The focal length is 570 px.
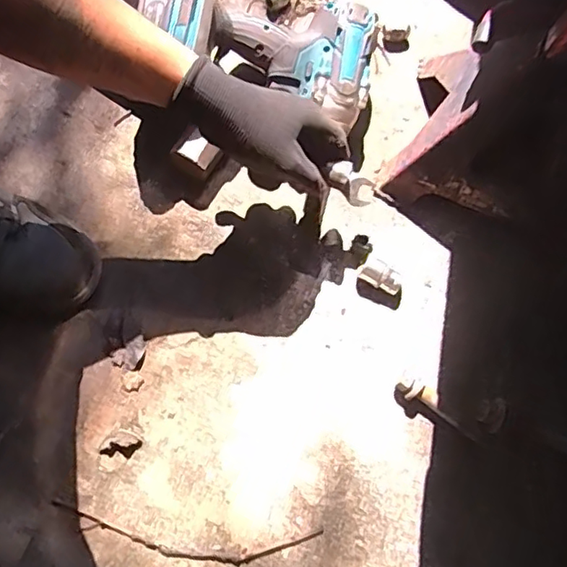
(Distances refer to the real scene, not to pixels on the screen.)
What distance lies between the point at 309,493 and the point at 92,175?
0.365 m

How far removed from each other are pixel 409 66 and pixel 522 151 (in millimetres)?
175

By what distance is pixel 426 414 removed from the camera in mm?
533

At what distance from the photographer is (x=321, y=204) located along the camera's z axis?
1.848 feet

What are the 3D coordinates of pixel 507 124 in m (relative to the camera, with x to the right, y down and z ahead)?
(0.189, -0.139, 0.507)

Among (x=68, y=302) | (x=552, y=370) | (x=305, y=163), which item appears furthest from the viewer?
(x=552, y=370)

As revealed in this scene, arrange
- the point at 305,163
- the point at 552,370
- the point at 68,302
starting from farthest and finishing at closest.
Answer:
the point at 552,370, the point at 68,302, the point at 305,163

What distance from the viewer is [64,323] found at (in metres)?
0.515

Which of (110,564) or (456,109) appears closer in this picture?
(110,564)

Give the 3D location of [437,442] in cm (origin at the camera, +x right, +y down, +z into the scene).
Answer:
(13.1, 13.7, 53.0)

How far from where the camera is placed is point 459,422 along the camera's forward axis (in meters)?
0.524

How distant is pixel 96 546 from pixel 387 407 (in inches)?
10.88

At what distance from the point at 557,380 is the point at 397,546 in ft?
0.679

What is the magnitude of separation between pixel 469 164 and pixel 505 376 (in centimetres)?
20.3

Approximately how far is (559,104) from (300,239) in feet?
0.797

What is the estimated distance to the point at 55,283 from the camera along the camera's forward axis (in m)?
0.484

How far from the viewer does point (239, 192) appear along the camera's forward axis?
570mm

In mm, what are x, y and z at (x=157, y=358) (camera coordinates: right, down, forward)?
(-118, 68, 518)

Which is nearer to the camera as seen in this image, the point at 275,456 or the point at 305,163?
the point at 305,163

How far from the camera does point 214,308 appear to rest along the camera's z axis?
53.6 centimetres

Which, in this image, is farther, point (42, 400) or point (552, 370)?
point (552, 370)

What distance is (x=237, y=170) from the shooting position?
22.66 inches

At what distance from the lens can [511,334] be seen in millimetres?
572
